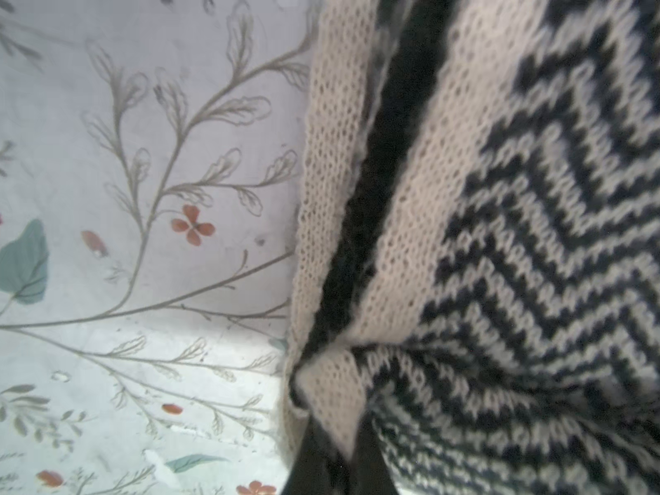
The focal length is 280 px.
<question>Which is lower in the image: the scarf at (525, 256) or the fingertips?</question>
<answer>In the image, the fingertips appear lower than the scarf at (525, 256).</answer>
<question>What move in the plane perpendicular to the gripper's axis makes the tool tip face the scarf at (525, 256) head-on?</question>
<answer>Move the gripper 4.7 centimetres right and 5.3 centimetres up.</answer>
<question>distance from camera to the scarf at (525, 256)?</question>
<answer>7.2 centimetres or so.</answer>
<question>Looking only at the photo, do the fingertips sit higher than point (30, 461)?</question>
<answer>Yes.</answer>
